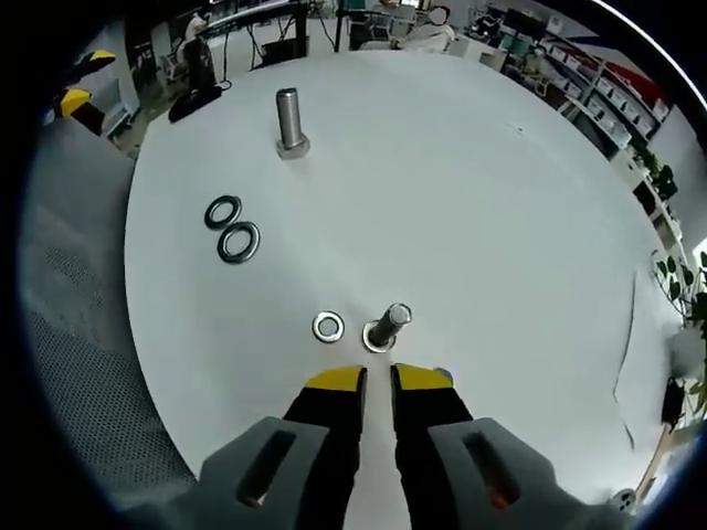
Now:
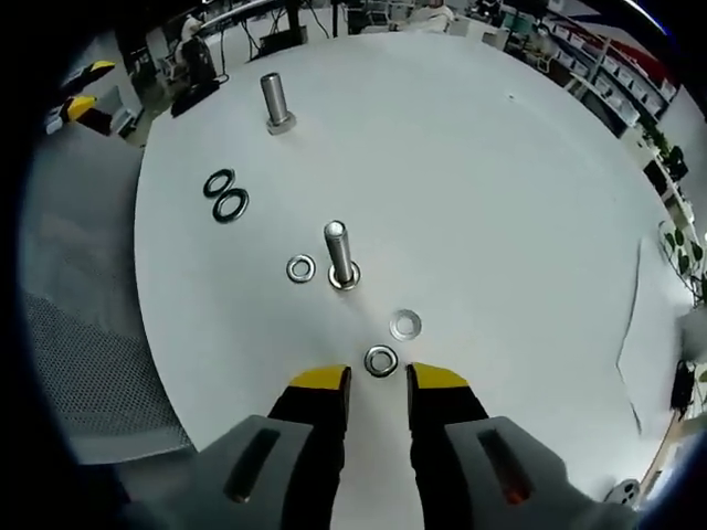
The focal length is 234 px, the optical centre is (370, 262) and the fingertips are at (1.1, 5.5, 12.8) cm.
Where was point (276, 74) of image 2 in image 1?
[294, 90]
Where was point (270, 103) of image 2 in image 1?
[283, 123]
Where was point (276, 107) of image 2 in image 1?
[290, 129]
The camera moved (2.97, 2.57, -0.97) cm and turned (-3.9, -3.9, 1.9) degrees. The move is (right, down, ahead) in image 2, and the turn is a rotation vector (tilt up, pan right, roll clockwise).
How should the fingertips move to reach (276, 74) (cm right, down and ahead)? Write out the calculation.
Same point in image 1: (294, 90)
Lens distortion: too large to triangulate
Depth by eye ≈ 15.0 cm
Right of the camera ≈ -8.6 cm
Down from the camera ≈ -17.4 cm
From the fingertips = (right, down, depth) - fingertips = (-8.6, -17.4, 15.0) - (1.1, 5.5, 12.8) = (-9.7, -22.9, 2.2) cm
Is that point where the fingertips would close? no
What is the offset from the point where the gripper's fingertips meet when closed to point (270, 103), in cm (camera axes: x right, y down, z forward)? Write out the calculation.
Same point in image 1: (283, 123)
Lens distortion: too large to triangulate
Depth by eye ≈ 17.5 cm
Right of the camera ≈ -9.9 cm
Down from the camera ≈ -15.8 cm
From the fingertips = (right, down, depth) - fingertips = (-9.9, -15.8, 17.5) - (1.1, 5.5, 12.8) = (-11.0, -21.3, 4.7) cm
Is that point where the fingertips would close? no
